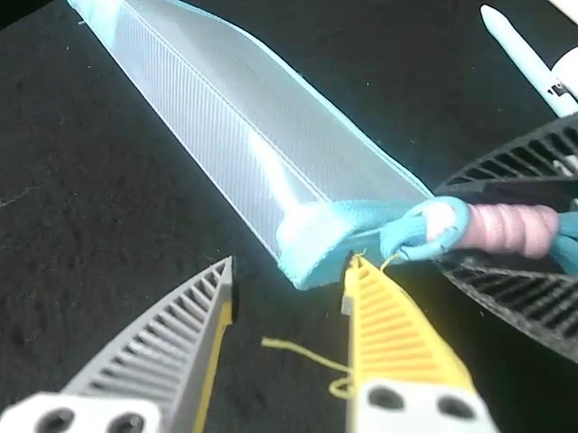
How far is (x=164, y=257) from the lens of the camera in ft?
0.910

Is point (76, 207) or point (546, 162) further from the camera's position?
point (76, 207)

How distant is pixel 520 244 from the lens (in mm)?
126

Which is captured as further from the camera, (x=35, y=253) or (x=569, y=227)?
(x=35, y=253)

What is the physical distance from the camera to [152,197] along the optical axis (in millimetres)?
302

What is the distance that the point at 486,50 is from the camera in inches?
10.93

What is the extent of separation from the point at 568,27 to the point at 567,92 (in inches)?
2.35

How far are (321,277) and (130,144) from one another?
9.30 inches

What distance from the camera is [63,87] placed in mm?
386

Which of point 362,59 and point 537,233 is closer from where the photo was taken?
point 537,233

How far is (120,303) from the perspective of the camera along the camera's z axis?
0.272 m

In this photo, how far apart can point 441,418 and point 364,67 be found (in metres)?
0.272

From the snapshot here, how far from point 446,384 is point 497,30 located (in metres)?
0.278

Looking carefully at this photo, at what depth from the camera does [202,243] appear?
0.898 feet

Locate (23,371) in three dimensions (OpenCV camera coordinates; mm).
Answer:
(-169, 106, 271)

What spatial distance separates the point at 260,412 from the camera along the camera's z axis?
0.222 metres

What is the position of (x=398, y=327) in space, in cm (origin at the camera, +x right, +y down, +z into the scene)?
(2.9, 2.8, 9.9)

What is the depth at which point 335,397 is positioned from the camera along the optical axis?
0.704 ft

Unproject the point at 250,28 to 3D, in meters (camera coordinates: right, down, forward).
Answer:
(-0.024, -0.155, 0.349)

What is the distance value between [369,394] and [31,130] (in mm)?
399
